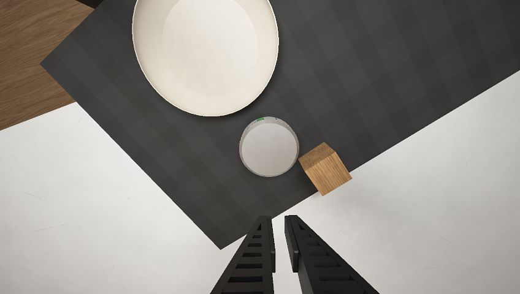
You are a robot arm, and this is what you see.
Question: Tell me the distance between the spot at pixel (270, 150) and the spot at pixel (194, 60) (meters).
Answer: 0.161

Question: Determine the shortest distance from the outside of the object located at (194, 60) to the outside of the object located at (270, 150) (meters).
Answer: 0.025

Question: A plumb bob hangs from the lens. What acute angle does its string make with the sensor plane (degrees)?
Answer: 73

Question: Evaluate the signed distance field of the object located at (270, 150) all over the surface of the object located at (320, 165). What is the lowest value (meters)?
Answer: 0.012

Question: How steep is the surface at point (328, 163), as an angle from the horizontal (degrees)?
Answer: 0

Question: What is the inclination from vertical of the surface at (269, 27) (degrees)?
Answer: 50

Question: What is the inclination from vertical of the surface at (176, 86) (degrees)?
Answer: 63

